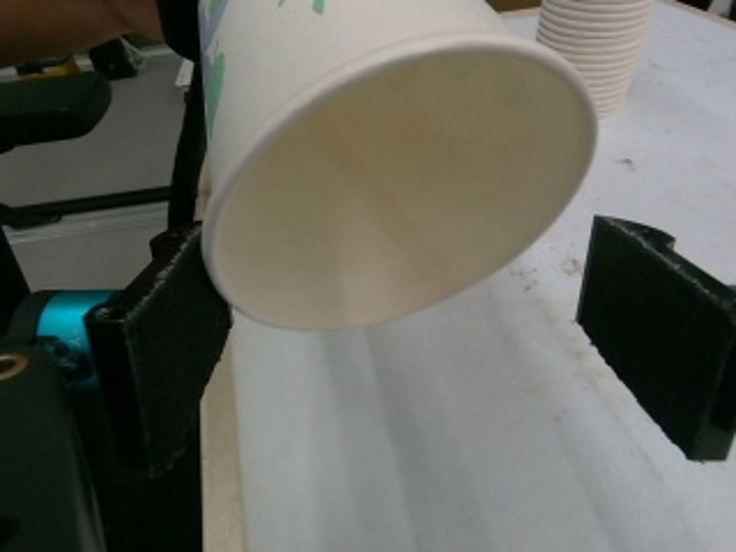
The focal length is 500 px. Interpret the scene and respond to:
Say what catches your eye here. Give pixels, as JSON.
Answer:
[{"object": "cup", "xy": [396, 173]}]

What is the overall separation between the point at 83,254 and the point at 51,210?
215mm

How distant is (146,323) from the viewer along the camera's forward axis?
7.2 centimetres

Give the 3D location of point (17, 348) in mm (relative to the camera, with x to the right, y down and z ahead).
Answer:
(-47, 10, 66)

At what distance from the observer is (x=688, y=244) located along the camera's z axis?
26.0cm

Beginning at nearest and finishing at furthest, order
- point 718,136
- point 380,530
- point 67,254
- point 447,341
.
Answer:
1. point 380,530
2. point 447,341
3. point 718,136
4. point 67,254

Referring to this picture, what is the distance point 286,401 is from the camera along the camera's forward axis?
0.205m

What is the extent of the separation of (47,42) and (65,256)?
3.926 feet

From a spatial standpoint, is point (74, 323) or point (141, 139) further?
point (141, 139)

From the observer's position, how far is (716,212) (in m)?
0.278

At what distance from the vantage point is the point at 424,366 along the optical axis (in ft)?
0.701

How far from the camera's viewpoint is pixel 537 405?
0.197m

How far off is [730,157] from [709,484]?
23.9 cm

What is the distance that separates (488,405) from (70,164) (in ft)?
5.861

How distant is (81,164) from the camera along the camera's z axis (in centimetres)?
160.5

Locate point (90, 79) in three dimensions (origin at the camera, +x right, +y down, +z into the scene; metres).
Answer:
(-0.213, -0.151, 0.381)

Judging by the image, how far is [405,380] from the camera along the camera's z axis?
0.686 ft

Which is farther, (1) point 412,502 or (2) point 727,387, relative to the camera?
(1) point 412,502
